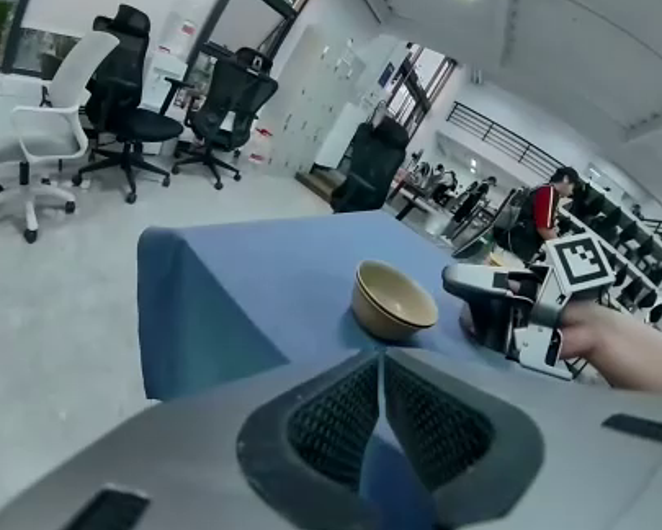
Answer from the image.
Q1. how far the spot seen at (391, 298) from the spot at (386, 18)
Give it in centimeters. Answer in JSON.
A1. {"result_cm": 448.4}

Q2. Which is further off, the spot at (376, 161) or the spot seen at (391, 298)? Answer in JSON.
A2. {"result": "spot at (376, 161)"}

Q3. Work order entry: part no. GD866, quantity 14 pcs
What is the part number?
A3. The part number is GD866.

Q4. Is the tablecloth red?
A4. No, the tablecloth is blue.

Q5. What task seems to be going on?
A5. Handling stacked bowls with grippers

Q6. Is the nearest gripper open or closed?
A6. The nearest gripper looks closed, with its jaws meeting in the middle.

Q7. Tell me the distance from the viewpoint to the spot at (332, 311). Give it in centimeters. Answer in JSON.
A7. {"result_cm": 30.5}

